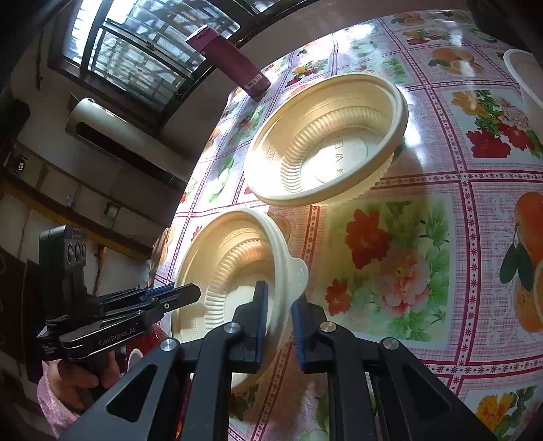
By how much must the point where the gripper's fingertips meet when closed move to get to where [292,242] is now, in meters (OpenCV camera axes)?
(0.012, -0.030, 0.045)

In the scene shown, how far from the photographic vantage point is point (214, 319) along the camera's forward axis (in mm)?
183

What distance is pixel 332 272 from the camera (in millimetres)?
140

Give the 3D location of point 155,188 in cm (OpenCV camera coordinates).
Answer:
(-114.6, -42.6, 170.5)

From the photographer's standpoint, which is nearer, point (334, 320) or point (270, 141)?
point (334, 320)

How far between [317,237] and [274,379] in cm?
11.7

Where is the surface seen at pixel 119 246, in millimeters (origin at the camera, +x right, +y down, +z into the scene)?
(-1432, 112, 1507)

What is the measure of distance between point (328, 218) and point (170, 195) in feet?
6.62

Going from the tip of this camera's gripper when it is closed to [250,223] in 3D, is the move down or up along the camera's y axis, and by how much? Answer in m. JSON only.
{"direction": "up", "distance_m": 0.045}

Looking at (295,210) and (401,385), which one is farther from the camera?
(295,210)

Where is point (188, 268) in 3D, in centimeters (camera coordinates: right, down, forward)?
(-8.5, 3.4, 18.7)

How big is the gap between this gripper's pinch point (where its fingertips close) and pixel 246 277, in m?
0.06

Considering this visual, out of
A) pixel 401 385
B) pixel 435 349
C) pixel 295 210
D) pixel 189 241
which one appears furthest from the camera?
pixel 189 241

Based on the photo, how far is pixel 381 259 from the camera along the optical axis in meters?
0.12

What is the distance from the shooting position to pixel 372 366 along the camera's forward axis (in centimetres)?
6.1

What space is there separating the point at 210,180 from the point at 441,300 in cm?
35.0

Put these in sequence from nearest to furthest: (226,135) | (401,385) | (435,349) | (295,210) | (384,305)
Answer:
(401,385) → (435,349) → (384,305) → (295,210) → (226,135)

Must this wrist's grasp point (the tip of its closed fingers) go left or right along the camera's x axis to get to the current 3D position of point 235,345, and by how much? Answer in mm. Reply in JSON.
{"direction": "left", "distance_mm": 17}

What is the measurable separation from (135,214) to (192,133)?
0.89 meters

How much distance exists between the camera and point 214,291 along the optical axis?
194 mm

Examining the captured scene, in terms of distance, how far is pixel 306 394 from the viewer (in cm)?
11.1

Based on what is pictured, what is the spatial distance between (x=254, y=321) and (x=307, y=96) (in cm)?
20.1

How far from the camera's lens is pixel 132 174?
1510mm

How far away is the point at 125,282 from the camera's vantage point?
5.158ft

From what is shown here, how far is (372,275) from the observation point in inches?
4.74

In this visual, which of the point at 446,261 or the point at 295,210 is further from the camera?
the point at 295,210

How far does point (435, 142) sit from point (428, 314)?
124 millimetres
